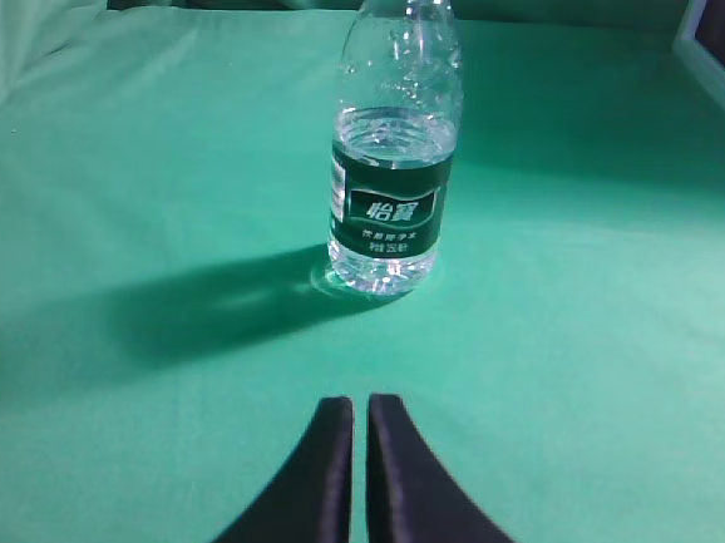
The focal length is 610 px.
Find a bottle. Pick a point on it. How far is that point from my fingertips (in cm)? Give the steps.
Where the fingertips would meet: pixel (364, 442), depth ≈ 12.0 cm
Bottle: pixel (400, 94), depth ≈ 26.9 cm
Forward = object depth - fingertip depth = 26.9 - 12.0 = 14.9 cm
Right of the fingertips ≈ 1.9 cm
Down from the fingertips ≈ -11.2 cm
Total distance = √(forward² + right² + down²) = √(14.9² + 1.9² + (-11.2)²) = 18.7 cm
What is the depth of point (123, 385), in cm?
28.0
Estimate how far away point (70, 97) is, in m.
0.507
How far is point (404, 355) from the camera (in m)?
0.303
